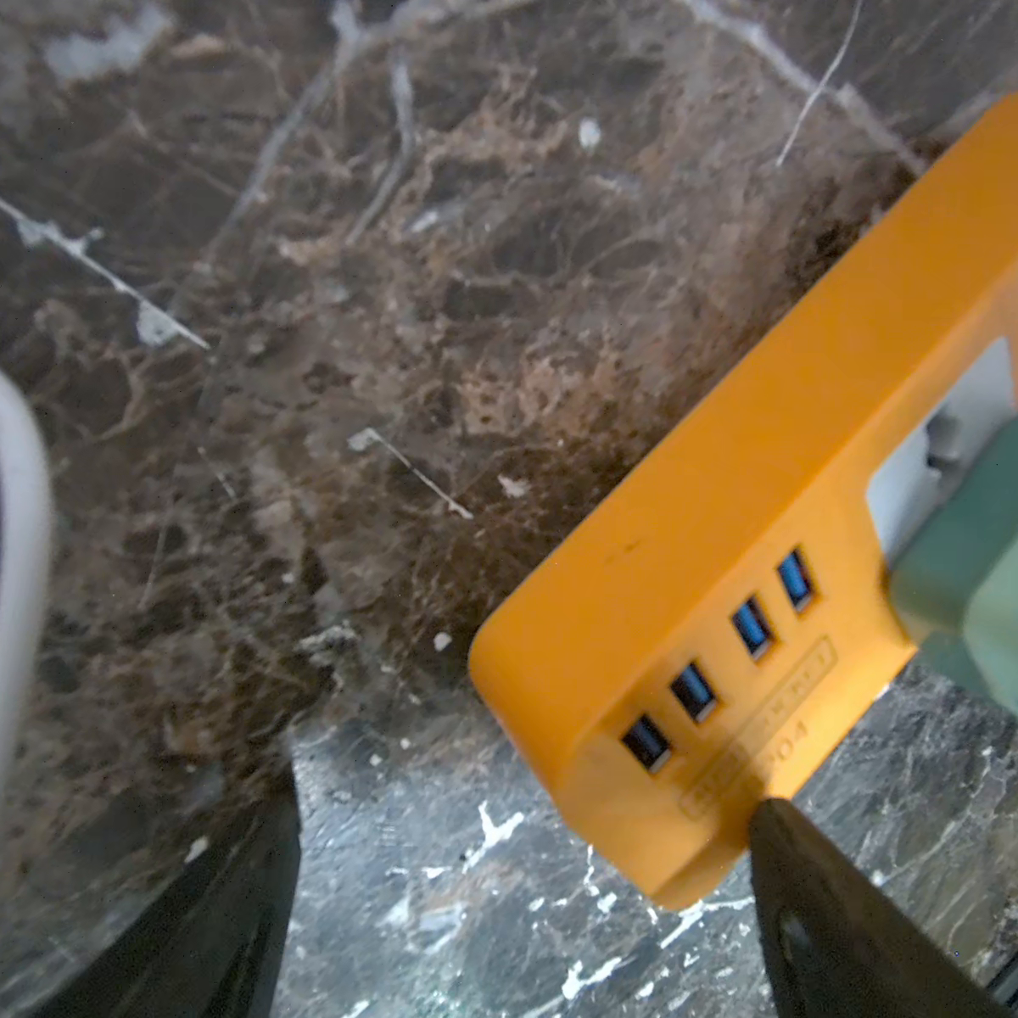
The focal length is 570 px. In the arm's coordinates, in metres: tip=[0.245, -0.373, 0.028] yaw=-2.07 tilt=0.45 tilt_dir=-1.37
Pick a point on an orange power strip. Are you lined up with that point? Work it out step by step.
Orange power strip: pixel (701, 641)
Going straight down, the gripper lands at: (484, 767)
Offset right in the image ≈ 0.022 m
Offset up in the image ≈ 0.036 m
Image right, in the arm's axes = (cos(yaw), sin(yaw)) = (cos(-2.07), sin(-2.07)) = (-0.479, -0.878)
Image up, in the arm's axes = (-sin(yaw), cos(yaw)) = (0.878, -0.479)
Move = offset right × image right + offset up × image up = 0.022 × (-0.479, -0.878) + 0.036 × (0.878, -0.479) = (0.021, -0.037) m
Goal = tip + move = (0.245, -0.373) + (0.021, -0.037) = (0.266, -0.410) m
Length of the move = √(0.021² + (-0.037)²) = 0.043 m
Lined up (within 0.02 m)? 0.043 ≥ 0.02, so no
